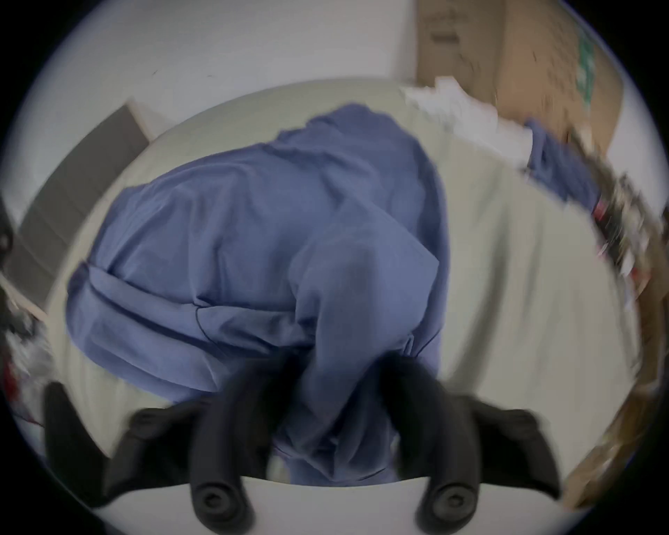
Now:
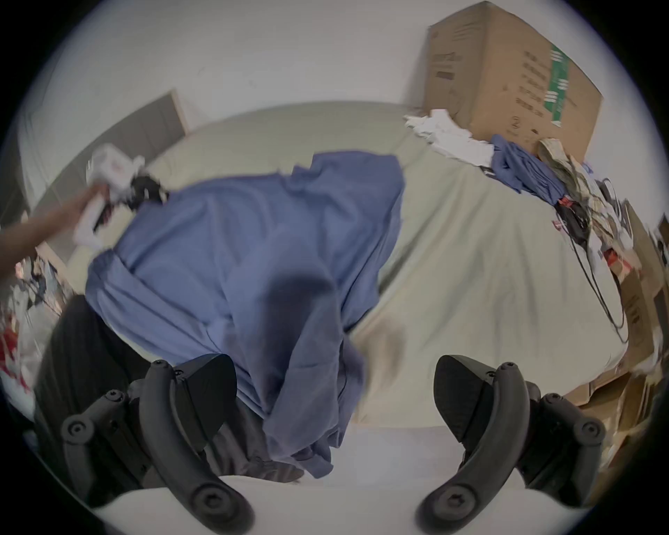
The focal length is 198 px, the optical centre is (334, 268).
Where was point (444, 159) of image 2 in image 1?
[475, 152]
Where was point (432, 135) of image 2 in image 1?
[449, 115]
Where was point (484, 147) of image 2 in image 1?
[520, 135]
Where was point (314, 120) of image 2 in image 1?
[282, 104]
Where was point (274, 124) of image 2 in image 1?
[232, 117]
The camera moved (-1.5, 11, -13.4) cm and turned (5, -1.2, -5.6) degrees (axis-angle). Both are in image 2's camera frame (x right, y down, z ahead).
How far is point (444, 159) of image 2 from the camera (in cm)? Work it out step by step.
Same point in image 1: (475, 152)
Lens distortion: too large to triangulate
Estimated depth ≈ 35.5 cm
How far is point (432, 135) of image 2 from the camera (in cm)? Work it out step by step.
Same point in image 1: (449, 115)
Lens distortion: too large to triangulate
Estimated depth ≈ 40.7 cm
